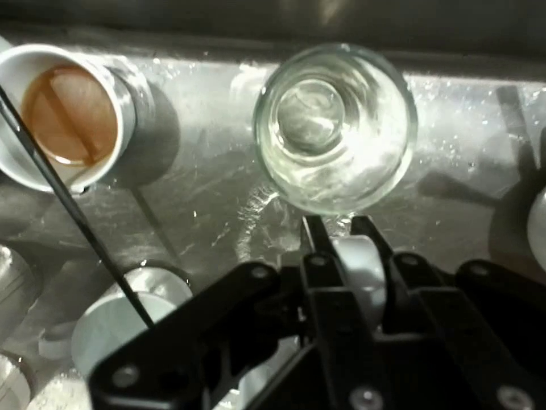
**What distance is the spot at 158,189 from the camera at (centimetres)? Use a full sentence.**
The distance between the lens and the spot at 158,189 is 34.1 cm.

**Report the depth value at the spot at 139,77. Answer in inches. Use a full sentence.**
The spot at 139,77 has a depth from the camera of 12.5 in.

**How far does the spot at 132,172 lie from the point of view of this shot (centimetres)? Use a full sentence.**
Seen from the camera, the spot at 132,172 lies at a depth of 33.5 cm.

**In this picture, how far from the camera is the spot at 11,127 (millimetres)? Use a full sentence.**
Relative to the camera, the spot at 11,127 sits at a depth of 247 mm.

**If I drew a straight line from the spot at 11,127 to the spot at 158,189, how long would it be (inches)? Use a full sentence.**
Between the spot at 11,127 and the spot at 158,189, the distance is 4.6 in.

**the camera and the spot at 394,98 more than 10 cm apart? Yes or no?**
Yes

